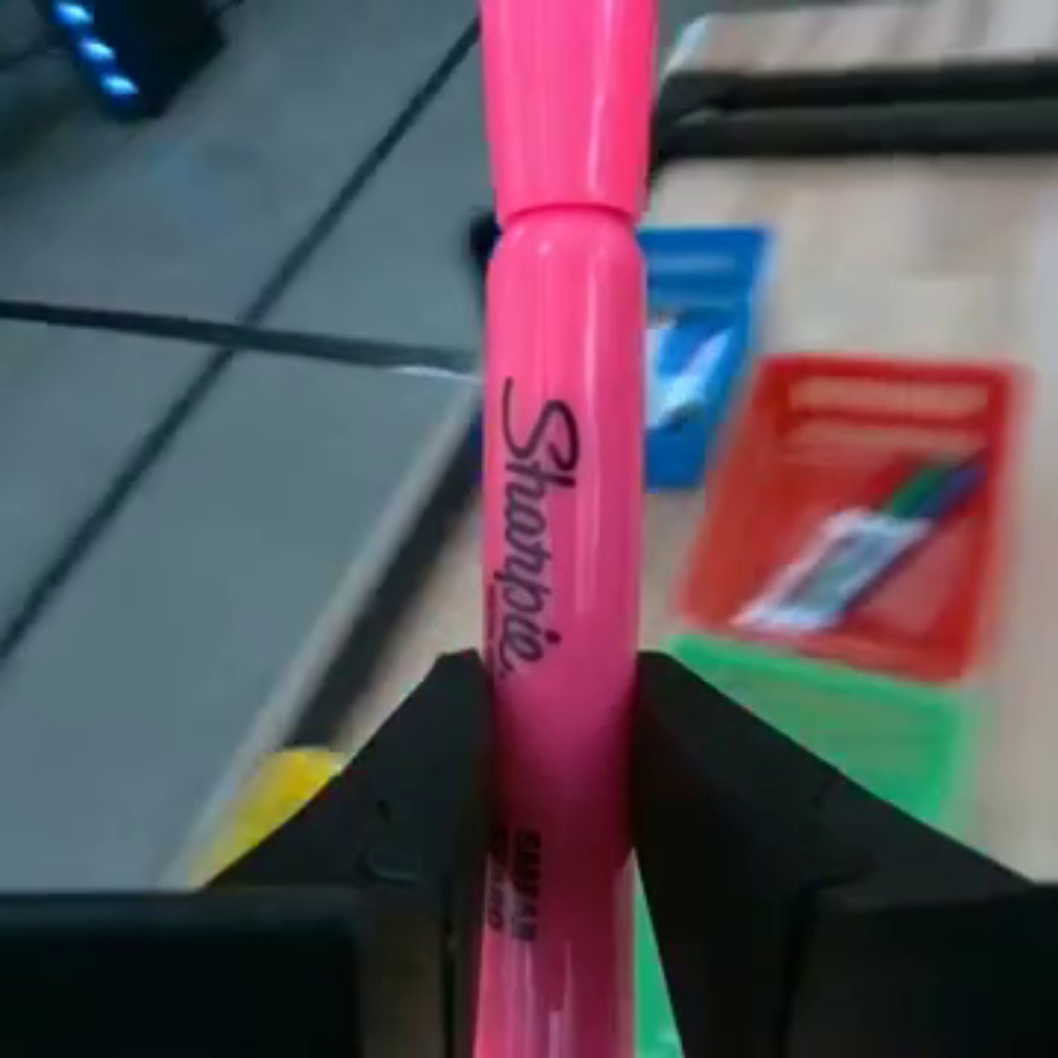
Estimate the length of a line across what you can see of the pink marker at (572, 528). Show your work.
Actual span ≈ 1.5 cm
Opposite edges: (486, 528), (639, 529)
Apparent span = √((639 - 486)² + (529 - 528)²) = 153 px
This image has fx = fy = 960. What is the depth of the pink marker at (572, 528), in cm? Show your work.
Distance from the camera = focal length × actual span / apparent span = 960 × 1.5 / 153 = 9.4 cm
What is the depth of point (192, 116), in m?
3.242
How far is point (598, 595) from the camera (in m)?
0.095
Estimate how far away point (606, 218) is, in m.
0.097
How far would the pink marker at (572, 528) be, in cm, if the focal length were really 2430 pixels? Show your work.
Distance from the camera = focal length × actual span / apparent span = 2430 × 1.5 / 153 = 23.8 cm
